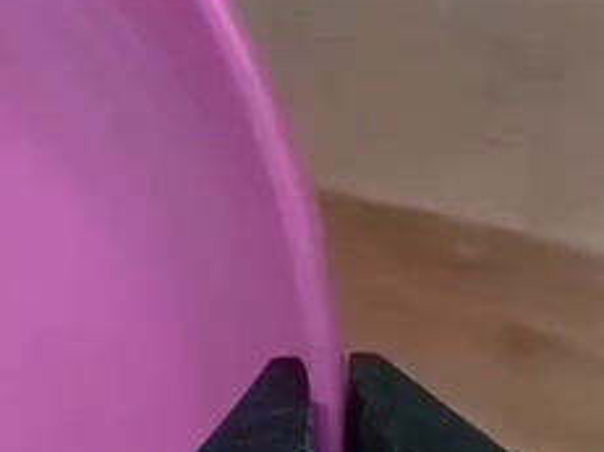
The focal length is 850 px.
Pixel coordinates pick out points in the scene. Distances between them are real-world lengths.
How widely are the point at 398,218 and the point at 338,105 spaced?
0.029 meters

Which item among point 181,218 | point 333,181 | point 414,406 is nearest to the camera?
point 414,406

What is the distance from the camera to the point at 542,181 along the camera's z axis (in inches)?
6.14

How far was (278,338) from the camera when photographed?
0.375 ft

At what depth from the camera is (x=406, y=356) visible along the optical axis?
0.546 ft

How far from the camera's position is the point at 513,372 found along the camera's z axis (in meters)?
0.154

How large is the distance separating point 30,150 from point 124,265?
2.6cm

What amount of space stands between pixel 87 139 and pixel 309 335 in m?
0.055

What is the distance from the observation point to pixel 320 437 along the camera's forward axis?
86mm

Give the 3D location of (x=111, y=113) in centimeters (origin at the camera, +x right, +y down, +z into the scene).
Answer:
(-2.9, -1.7, 12.7)

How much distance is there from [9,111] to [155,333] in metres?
0.045

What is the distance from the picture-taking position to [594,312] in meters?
0.148

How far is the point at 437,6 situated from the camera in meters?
0.173

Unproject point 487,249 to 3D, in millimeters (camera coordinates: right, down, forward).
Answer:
(34, 4, 160)

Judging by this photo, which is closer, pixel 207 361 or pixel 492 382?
pixel 207 361

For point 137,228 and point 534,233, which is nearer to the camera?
point 137,228

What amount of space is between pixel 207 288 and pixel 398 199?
6.2 centimetres

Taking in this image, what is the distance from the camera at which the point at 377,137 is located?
0.177 m

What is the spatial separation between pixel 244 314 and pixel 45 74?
0.051 meters

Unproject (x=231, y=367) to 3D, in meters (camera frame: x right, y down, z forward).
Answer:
(-0.010, 0.020, 0.120)

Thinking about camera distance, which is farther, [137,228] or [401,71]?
[401,71]

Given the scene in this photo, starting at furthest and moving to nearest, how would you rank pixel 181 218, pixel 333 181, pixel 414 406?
1. pixel 333 181
2. pixel 181 218
3. pixel 414 406

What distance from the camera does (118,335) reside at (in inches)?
5.21
